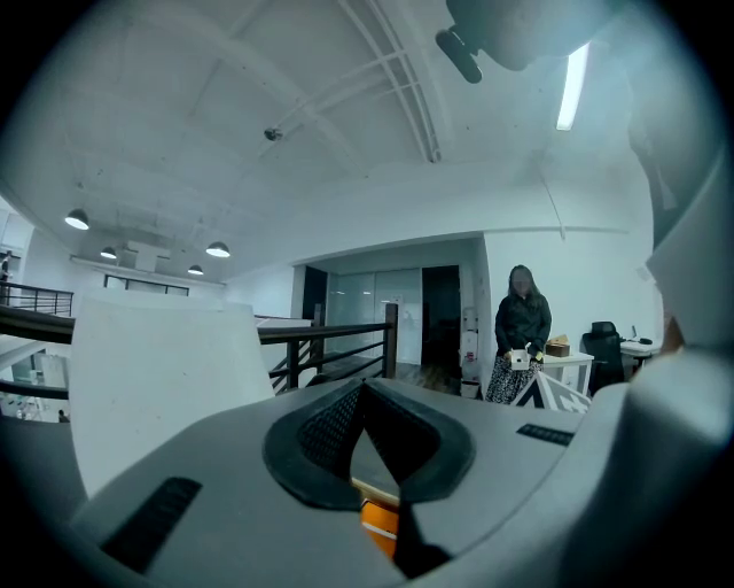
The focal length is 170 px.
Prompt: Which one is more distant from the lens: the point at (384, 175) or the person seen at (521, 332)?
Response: the point at (384, 175)

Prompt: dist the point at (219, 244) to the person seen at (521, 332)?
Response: 4.75 m

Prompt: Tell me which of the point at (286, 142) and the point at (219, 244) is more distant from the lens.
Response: the point at (219, 244)

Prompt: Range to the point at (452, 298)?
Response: 3.87 m

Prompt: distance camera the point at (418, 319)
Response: 3.98 m

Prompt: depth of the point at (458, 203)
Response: 1.97 m

